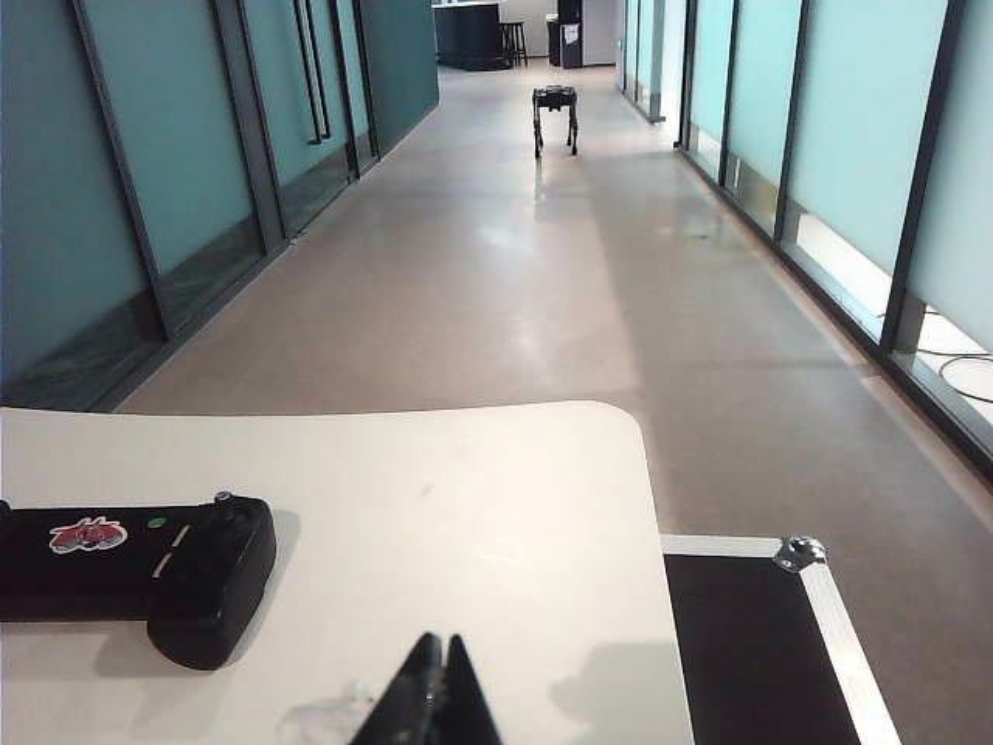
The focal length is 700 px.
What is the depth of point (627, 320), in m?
2.513
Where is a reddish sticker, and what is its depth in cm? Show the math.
Position in the image: (95, 534)
Edge pixels: (54, 537), (126, 531)
Span in the image = sqrt((126 - 54)^2 + (537 - 531)^2) = 72 px
True span: about 4.4 cm
Distance from the camera = focal length * true span / span in the image = 700 * 4.4 / 72 = 42.8 cm
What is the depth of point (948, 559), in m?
1.391
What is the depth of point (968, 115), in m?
1.673
